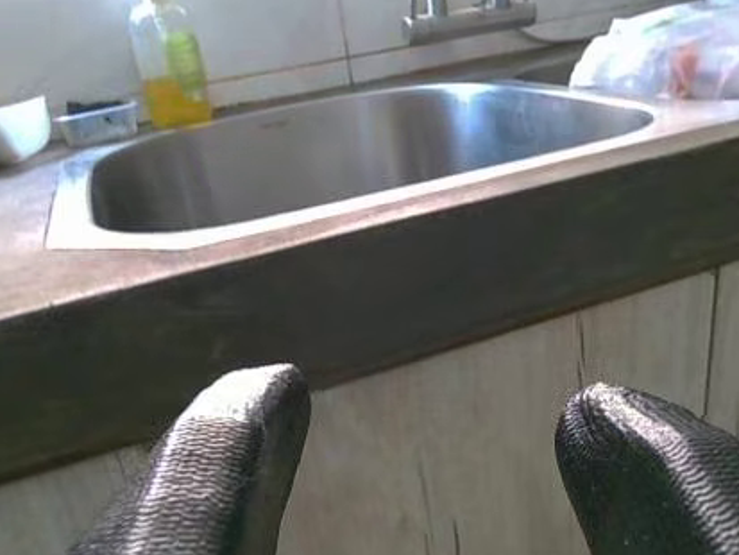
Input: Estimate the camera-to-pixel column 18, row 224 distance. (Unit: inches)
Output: 19.8
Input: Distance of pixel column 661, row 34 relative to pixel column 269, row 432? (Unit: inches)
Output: 25.8
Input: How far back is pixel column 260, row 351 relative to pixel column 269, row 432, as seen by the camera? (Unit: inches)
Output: 11.7
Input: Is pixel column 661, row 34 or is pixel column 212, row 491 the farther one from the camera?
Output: pixel column 661, row 34
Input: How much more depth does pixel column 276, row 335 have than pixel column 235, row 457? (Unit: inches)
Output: 12.0
